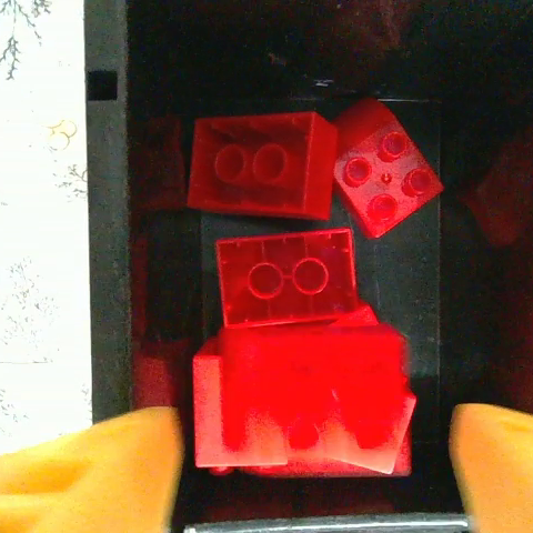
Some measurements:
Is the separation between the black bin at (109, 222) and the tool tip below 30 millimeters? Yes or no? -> no
